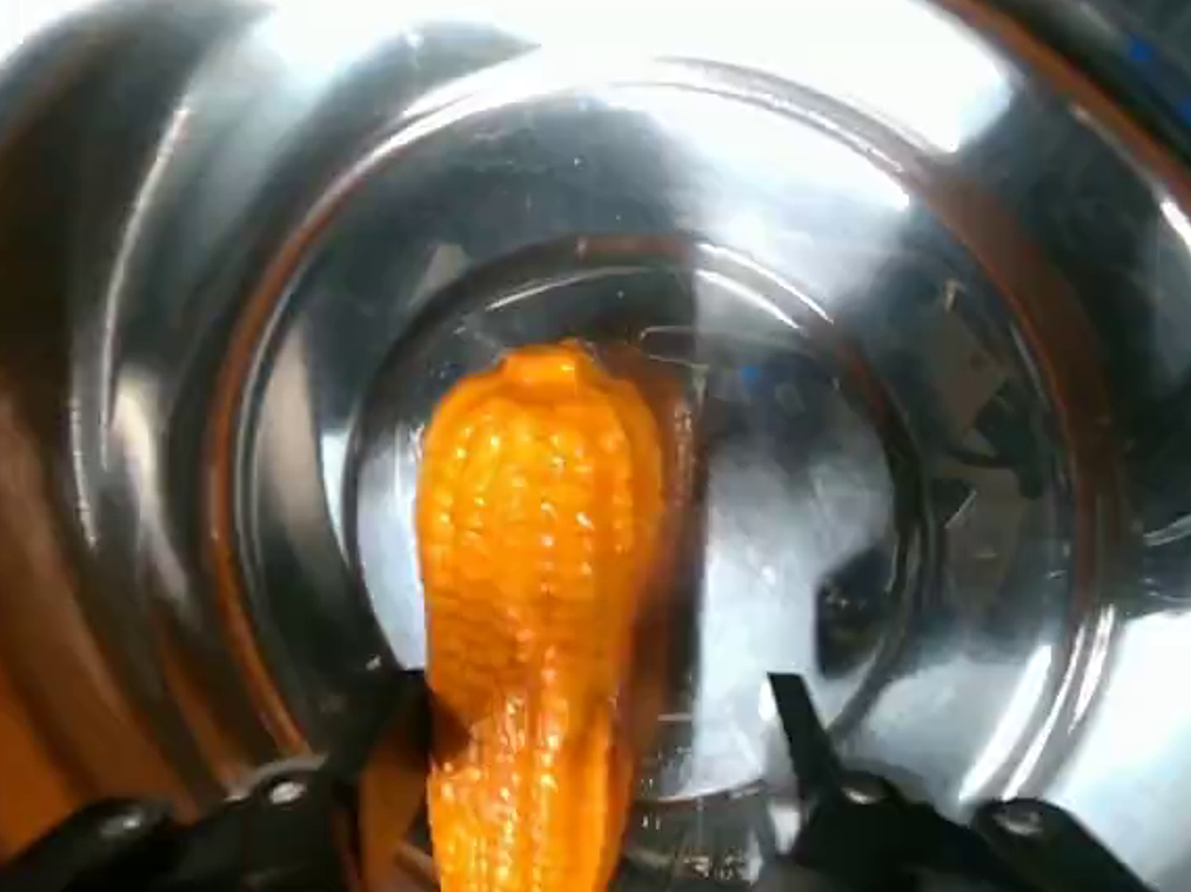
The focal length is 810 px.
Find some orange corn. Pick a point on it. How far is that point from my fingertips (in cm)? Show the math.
Where the fingertips would meet: pixel (599, 698), depth ≈ 15.6 cm
Orange corn: pixel (538, 577), depth ≈ 13.9 cm
Forward = object depth - fingertip depth = 13.9 - 15.6 = -1.7 cm
Right of the fingertips ≈ -1.0 cm
Down from the fingertips ≈ -2.7 cm
Straight-line distance = sqrt(forward^2 + right^2 + down^2) = sqrt((-1.7)^2 + (-1.0)^2 + (-2.7)^2) = 3.3 cm
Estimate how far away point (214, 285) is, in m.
0.181
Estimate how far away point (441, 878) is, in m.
0.154
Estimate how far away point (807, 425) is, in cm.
16.8
